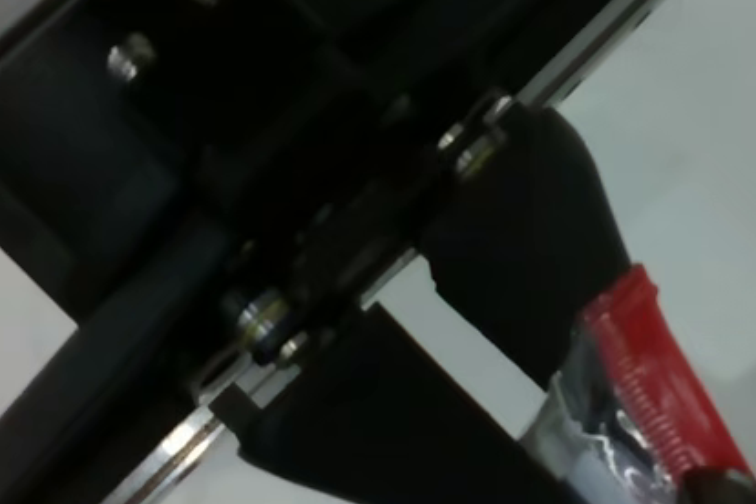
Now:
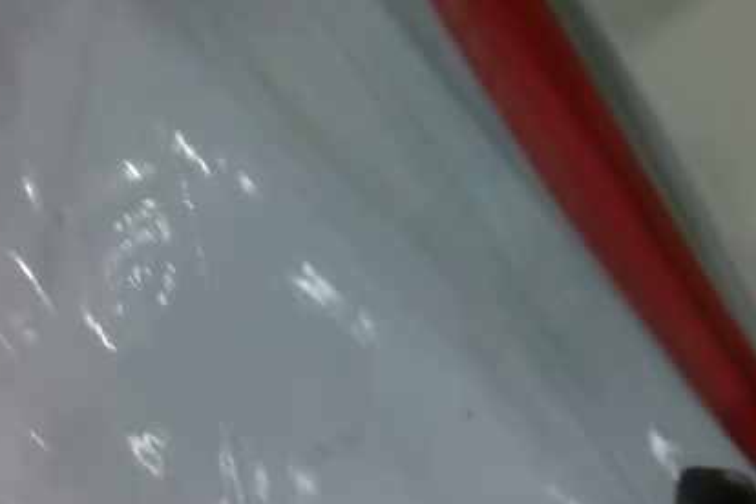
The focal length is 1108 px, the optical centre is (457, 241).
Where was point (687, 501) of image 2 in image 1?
on the gripper
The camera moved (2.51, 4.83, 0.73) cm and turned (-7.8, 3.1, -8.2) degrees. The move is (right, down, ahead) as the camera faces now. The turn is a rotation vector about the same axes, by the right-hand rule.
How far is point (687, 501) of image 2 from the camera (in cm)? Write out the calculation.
In image 1: it moves with the camera, so can't triangulate
Estimated depth ≈ 11.6 cm
